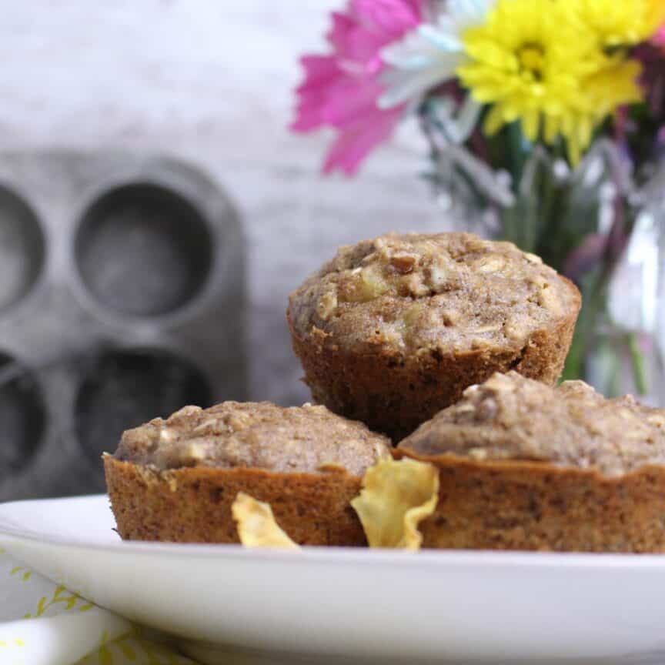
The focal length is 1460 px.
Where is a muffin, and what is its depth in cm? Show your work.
Pixel: (427, 323)
Opposite edges: (293, 346), (579, 298)
Span in pixels = √((579 − 293)² + (346 − 298)²) = 290 px
Physical span ≈ 7.0 cm
Depth = focal length × physical span ÷ span in pixels = 1460 × 7.0 ÷ 290 = 35.2 cm
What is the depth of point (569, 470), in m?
0.29
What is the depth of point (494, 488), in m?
0.30
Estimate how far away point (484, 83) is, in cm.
46.1
